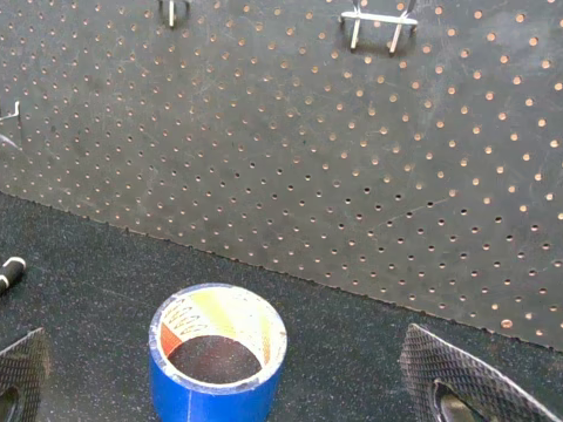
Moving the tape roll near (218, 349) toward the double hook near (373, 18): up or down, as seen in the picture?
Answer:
Up.
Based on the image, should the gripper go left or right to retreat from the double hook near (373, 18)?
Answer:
Left.
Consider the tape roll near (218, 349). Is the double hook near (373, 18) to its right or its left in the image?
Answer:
Right.
